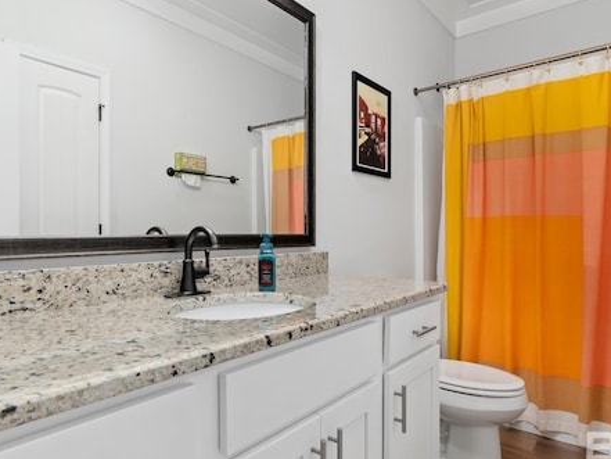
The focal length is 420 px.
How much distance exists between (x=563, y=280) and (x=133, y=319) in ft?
7.11

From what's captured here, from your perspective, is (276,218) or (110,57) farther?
(276,218)

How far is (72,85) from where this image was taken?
1043 mm

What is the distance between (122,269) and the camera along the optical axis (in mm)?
1101

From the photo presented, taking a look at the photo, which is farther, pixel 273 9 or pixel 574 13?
pixel 574 13

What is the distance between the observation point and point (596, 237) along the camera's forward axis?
2137 mm

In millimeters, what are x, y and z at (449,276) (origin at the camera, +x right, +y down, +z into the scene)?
(857, 283, 2597)

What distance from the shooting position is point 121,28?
115 centimetres

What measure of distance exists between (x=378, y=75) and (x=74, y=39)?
1.59 m

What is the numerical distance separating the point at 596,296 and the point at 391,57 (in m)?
1.60

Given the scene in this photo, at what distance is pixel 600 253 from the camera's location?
2.14m

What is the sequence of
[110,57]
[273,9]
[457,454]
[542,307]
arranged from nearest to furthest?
[110,57] → [273,9] → [457,454] → [542,307]

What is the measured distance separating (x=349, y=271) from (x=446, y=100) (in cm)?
133

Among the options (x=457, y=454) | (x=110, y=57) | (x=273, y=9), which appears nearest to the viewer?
(x=110, y=57)

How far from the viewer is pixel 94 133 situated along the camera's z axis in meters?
1.09

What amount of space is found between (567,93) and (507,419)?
1633 mm

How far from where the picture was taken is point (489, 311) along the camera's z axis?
2.44 meters

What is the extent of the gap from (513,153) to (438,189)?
0.54 metres

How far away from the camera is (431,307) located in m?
1.50

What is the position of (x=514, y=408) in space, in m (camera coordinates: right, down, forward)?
(0.87, 0.75, 1.83)

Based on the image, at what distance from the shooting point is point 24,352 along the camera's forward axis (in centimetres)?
62

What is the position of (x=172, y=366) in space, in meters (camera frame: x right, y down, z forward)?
(-0.19, 0.20, 0.60)
